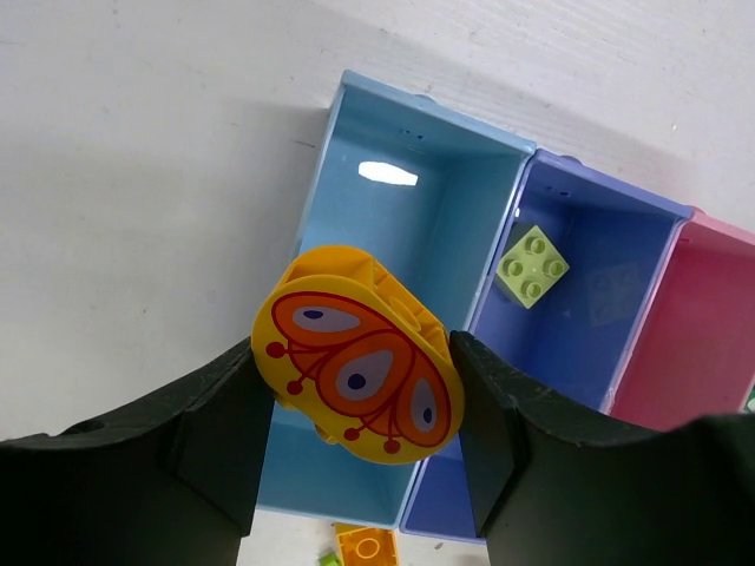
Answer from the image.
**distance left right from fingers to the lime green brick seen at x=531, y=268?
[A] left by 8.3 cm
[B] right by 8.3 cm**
[B]

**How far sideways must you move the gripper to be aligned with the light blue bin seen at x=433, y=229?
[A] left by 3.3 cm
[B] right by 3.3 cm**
[B]

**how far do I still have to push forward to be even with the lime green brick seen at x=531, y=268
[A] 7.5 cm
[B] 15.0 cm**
[A]

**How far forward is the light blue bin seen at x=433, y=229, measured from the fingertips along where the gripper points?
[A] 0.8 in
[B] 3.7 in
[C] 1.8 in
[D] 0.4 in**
[B]

